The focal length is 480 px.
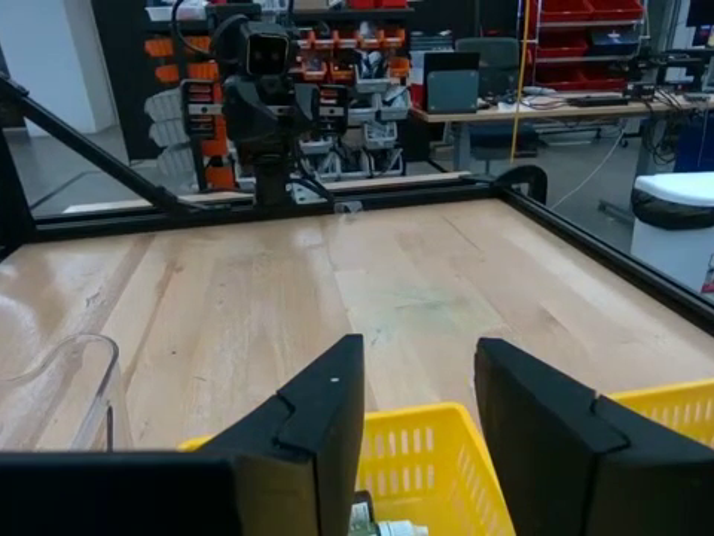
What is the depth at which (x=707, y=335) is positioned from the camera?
1.336ft

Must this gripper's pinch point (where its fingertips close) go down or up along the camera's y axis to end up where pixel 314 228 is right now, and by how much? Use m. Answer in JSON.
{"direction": "up", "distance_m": 0.076}

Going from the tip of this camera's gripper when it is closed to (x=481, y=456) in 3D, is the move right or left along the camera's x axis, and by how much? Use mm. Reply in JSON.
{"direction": "right", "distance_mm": 46}

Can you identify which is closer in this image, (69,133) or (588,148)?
(69,133)

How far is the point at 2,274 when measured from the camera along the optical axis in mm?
602

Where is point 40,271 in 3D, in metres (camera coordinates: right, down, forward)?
(-0.390, 0.005, 0.602)

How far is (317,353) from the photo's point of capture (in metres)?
0.417

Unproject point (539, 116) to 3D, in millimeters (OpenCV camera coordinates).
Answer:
(887, -733, 2304)

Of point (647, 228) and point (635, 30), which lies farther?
point (635, 30)

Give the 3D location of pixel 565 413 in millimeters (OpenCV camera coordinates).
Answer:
(30, 21, 67)

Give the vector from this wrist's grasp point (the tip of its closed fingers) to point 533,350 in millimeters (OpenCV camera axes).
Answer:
(136, 51, 294)

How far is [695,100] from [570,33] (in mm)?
2314

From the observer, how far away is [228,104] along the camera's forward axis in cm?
50.1

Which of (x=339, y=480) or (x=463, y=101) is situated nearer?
(x=339, y=480)

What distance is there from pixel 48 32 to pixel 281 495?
5324 mm

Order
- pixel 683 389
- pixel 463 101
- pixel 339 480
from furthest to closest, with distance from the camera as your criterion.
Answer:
pixel 463 101 > pixel 683 389 > pixel 339 480

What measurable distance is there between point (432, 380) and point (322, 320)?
0.135m

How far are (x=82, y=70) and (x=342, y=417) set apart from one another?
522.6 cm

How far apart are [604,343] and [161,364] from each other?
0.380 metres

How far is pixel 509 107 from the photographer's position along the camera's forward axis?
2.369 metres

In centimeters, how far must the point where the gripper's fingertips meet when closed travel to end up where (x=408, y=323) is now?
34.8

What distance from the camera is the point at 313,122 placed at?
499mm

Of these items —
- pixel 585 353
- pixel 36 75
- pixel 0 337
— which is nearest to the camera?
pixel 585 353

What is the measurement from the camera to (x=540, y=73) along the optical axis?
14.588ft

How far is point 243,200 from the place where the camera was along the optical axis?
76.6cm

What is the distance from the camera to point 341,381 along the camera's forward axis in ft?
0.261

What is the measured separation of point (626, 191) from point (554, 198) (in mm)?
663
